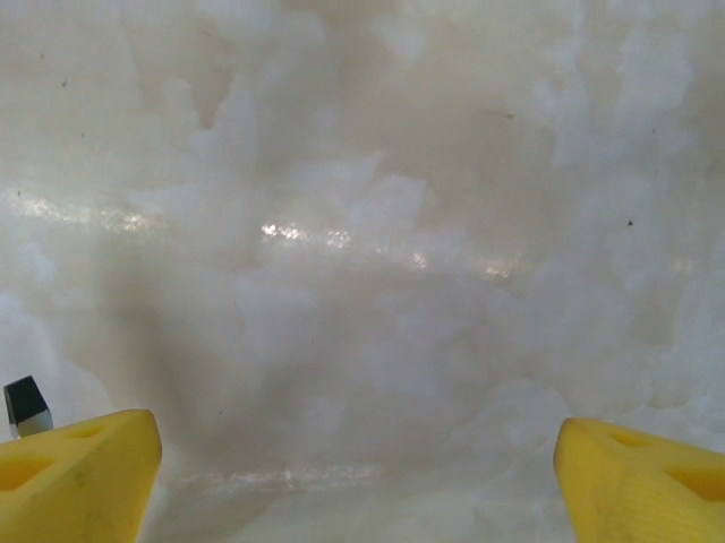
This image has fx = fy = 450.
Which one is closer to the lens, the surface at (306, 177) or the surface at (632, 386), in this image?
The surface at (306, 177).
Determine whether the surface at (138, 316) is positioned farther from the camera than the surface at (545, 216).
No.
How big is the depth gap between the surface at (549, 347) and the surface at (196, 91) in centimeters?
4.2 centimeters.
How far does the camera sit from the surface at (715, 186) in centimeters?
14.3 centimeters.
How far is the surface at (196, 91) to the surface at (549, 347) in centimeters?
12.1 centimeters.
